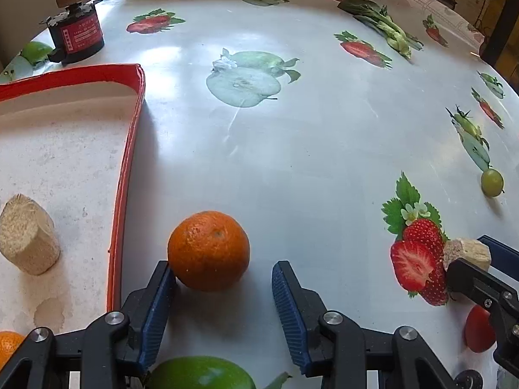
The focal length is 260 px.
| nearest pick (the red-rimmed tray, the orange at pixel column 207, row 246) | The orange. |
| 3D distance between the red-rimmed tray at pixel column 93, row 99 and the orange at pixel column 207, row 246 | 15.8 centimeters. |
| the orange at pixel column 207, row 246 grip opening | 3.4 centimeters. |
